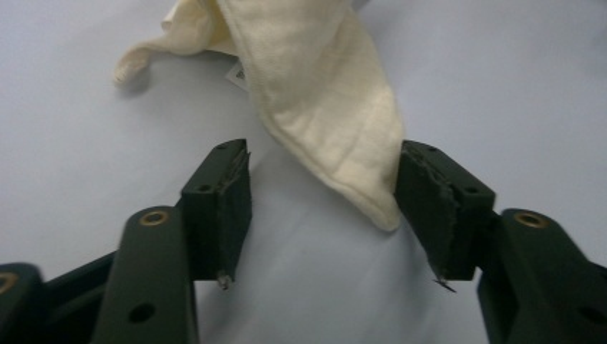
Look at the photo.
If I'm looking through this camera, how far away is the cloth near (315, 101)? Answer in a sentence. It's roughly 9.1 centimeters from the lens.
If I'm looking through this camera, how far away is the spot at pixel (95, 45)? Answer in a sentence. It's roughly 13.2 centimeters from the lens.
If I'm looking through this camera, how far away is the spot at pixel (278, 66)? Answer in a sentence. It's roughly 7.5 centimeters from the lens.
